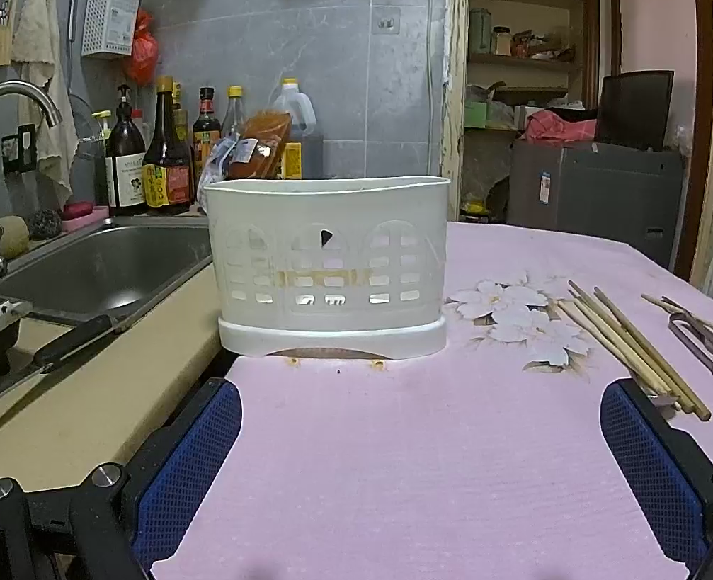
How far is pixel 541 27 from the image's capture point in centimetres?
180.4

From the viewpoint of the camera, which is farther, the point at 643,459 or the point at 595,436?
the point at 595,436

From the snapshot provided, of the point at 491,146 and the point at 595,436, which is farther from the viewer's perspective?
the point at 491,146

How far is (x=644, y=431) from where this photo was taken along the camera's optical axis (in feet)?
0.253

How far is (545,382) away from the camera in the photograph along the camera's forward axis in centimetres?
28.3

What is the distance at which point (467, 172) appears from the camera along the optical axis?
6.934 ft

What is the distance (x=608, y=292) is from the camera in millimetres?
427

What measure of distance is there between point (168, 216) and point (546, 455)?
2.471ft

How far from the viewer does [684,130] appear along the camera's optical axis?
107.7cm

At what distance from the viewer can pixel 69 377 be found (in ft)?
0.904

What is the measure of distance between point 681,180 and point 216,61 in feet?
4.776

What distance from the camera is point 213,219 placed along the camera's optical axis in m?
0.316

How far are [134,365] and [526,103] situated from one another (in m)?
2.123

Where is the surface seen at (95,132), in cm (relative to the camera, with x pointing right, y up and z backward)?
(-57.7, 32.2, -77.5)

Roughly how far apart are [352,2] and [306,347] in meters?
0.781

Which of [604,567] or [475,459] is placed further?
[475,459]

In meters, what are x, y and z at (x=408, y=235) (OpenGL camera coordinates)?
(0.036, 0.038, -0.300)

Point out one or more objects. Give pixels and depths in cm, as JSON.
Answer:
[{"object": "sink", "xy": [109, 270], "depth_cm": 71.8}]
